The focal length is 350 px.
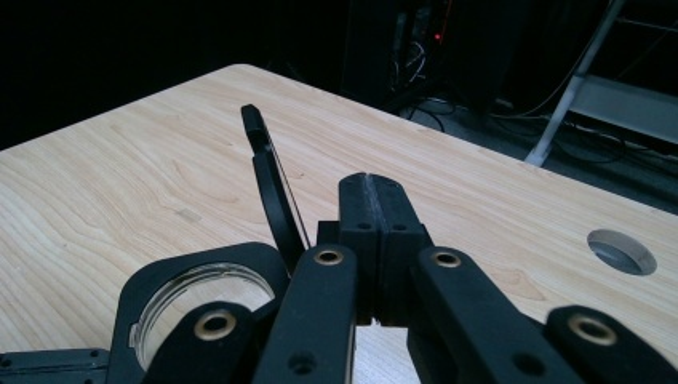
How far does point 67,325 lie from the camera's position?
221mm

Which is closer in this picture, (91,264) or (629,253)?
(91,264)

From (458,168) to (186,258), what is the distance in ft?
0.94

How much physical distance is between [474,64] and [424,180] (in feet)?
4.24

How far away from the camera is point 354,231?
81mm

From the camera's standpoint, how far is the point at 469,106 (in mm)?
1505

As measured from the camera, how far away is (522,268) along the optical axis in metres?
0.27

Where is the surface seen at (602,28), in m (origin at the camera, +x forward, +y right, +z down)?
(1.145, 0.875, -0.543)

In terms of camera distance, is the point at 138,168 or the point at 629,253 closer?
the point at 629,253

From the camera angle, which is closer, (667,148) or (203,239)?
(203,239)

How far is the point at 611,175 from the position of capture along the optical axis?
1450mm

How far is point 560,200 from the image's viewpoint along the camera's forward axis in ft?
1.09

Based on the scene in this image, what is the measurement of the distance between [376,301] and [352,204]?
26 millimetres

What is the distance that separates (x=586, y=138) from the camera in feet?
5.40

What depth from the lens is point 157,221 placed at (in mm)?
291

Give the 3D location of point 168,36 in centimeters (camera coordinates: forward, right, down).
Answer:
(97.1, -47.7, -43.8)

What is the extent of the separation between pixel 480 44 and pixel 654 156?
3.120ft

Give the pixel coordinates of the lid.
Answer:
(271, 181)

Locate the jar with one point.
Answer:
(192, 301)
